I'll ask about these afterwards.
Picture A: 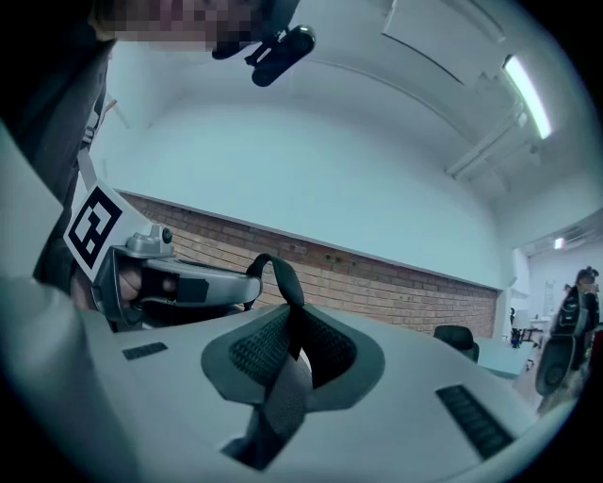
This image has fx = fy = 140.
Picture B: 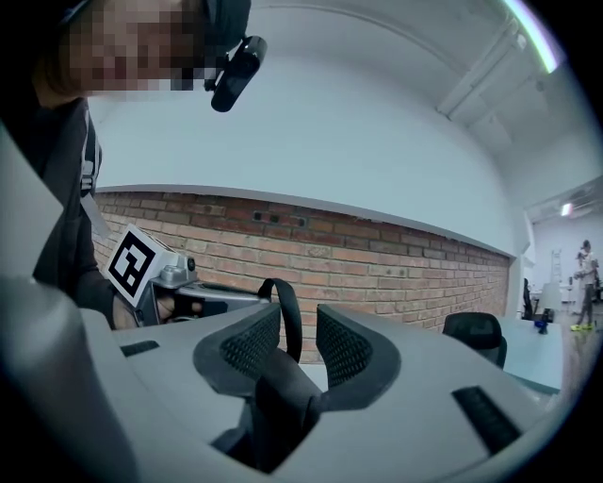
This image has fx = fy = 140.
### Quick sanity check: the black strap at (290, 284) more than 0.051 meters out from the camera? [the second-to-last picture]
Yes.

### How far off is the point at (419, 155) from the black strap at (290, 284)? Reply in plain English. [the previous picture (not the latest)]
Going straight from the black strap at (290, 284) to the point at (419, 155) covers 2.013 meters.

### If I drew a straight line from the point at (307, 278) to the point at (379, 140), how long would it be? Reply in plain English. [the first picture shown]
Straight-line distance, the point at (307, 278) to the point at (379, 140): 1.492 meters.

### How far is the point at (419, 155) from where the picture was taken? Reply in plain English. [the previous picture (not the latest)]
The camera's distance to the point at (419, 155) comes out to 1.193 meters.

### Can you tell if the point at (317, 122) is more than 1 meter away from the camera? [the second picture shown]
No.

